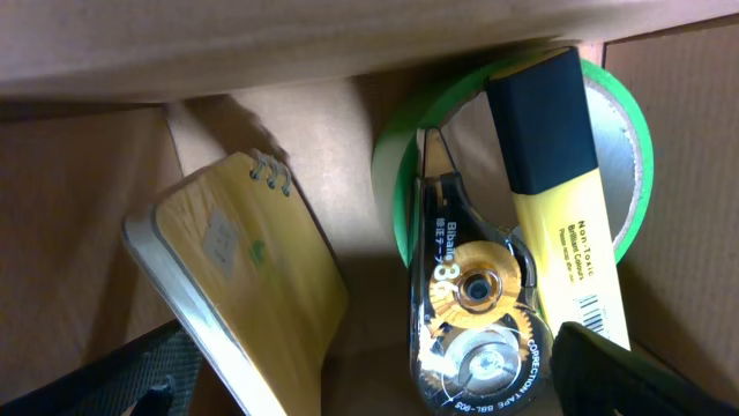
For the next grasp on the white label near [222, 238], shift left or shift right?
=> left
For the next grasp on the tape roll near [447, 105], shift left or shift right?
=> right
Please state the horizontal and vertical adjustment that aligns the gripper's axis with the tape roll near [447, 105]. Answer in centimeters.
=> 2.1 cm to the right; 5.2 cm up
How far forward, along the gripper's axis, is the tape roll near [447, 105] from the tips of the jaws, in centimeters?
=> 3.3 cm
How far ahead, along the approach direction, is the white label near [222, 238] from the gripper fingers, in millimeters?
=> 11 mm
